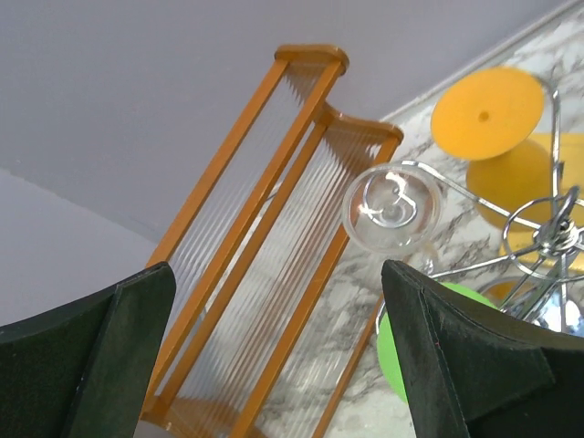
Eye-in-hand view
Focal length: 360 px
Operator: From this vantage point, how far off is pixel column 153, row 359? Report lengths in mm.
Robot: approximately 126mm
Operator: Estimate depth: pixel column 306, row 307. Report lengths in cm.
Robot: approximately 45.0cm
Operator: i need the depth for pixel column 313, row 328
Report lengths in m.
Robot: approximately 0.604m
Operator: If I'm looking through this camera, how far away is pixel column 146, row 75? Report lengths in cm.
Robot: approximately 51.6cm
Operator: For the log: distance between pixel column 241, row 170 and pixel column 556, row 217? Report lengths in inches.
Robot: approximately 12.4in
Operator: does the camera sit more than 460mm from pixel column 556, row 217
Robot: no
